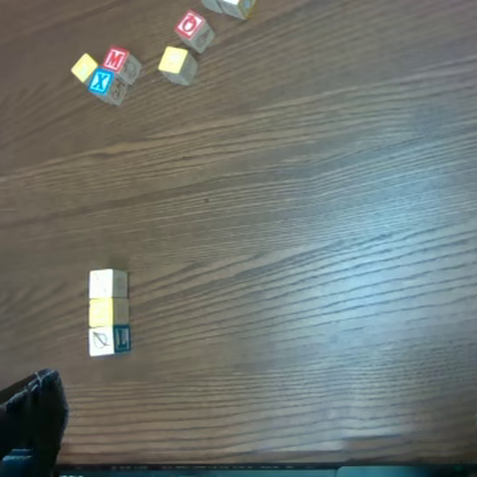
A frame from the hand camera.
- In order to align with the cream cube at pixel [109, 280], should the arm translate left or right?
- Left
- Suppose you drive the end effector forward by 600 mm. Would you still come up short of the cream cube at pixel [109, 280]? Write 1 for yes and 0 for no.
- 0
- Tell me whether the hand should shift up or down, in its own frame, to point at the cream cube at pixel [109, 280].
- Down
